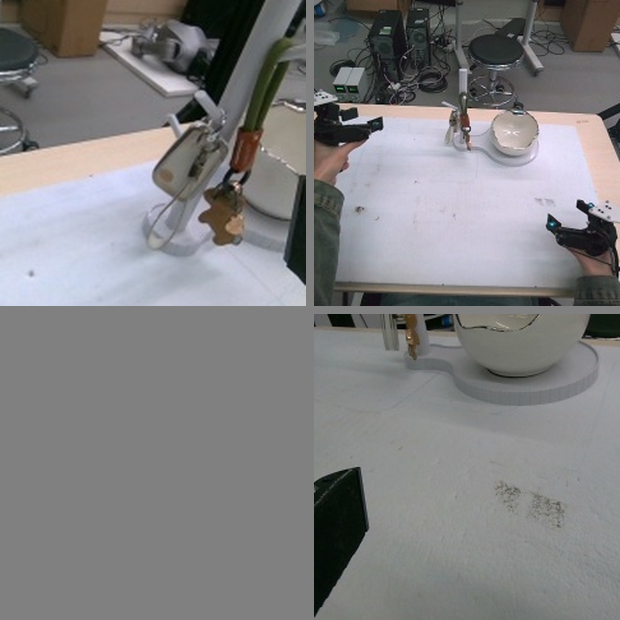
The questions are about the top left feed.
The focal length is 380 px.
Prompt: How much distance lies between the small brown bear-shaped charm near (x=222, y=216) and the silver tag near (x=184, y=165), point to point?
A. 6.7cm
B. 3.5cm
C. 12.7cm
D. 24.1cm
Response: A

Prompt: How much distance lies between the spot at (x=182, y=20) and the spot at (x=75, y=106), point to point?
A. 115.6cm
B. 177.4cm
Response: B

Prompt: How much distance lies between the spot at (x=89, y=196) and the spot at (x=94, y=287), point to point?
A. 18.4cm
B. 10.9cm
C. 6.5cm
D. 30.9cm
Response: B

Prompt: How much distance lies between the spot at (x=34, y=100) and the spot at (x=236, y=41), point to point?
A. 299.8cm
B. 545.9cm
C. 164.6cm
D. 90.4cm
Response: D

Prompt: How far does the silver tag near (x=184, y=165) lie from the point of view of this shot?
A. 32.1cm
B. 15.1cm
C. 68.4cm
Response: A

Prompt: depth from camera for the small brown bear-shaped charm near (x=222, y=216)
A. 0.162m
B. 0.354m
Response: B

